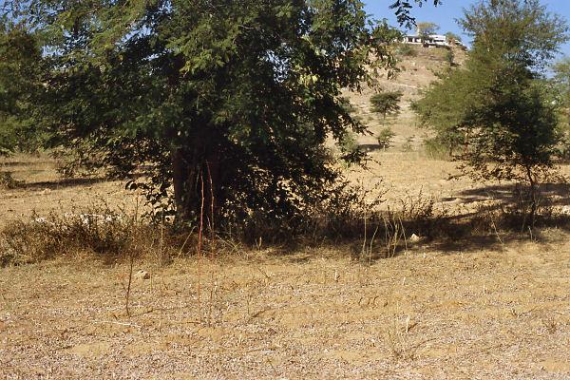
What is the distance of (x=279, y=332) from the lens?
514 cm

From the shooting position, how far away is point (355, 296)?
6.12m

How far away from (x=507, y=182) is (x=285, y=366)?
536 inches

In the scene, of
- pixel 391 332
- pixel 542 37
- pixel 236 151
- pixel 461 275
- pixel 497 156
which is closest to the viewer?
pixel 391 332

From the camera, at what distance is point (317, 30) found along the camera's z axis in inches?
277

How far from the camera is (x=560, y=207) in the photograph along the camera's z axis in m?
11.7

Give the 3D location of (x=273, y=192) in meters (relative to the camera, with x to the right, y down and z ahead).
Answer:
(-0.15, 0.03, 8.89)

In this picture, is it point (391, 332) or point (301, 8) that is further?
point (301, 8)

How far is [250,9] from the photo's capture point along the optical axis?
682 cm

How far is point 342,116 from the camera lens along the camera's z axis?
8.27m

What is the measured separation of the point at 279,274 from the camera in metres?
7.09

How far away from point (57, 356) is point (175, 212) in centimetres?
399

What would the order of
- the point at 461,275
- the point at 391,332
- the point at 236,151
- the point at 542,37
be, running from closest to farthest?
1. the point at 391,332
2. the point at 461,275
3. the point at 236,151
4. the point at 542,37

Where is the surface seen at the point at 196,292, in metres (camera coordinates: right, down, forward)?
(-0.83, 0.95, 6.35)

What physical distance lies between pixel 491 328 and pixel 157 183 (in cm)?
502

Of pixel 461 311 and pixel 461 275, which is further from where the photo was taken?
pixel 461 275

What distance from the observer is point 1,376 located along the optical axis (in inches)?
167

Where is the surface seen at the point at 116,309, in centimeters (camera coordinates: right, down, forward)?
(-141, 100, 571)

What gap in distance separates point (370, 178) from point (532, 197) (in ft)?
29.1

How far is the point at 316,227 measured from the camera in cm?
876

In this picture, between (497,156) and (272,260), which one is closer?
(272,260)

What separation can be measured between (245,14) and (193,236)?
108 inches

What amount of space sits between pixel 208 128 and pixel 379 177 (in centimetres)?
1005
